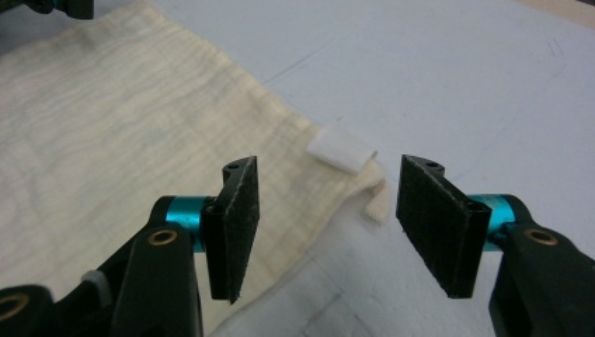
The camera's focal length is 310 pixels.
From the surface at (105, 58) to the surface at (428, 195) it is 26.6 centimetres.
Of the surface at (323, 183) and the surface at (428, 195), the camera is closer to the surface at (428, 195).
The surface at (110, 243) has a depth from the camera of 15.5 centimetres.
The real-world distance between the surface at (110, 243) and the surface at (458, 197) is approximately 16.1 centimetres.
